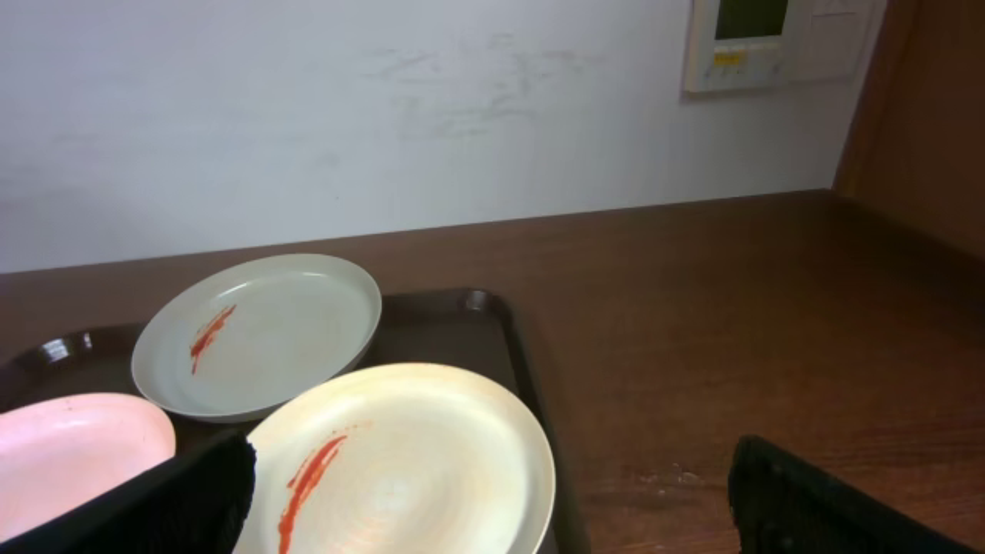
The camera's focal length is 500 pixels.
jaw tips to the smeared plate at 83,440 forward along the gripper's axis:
18.4 centimeters
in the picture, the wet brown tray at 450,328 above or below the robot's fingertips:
above
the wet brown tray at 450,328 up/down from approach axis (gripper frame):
15.6 centimeters down
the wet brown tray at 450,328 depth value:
44.4 centimeters
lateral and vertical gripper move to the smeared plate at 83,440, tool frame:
27.5 centimeters to the left, 17.0 centimeters down
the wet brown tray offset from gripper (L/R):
3.6 centimeters to the left
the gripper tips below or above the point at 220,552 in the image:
above
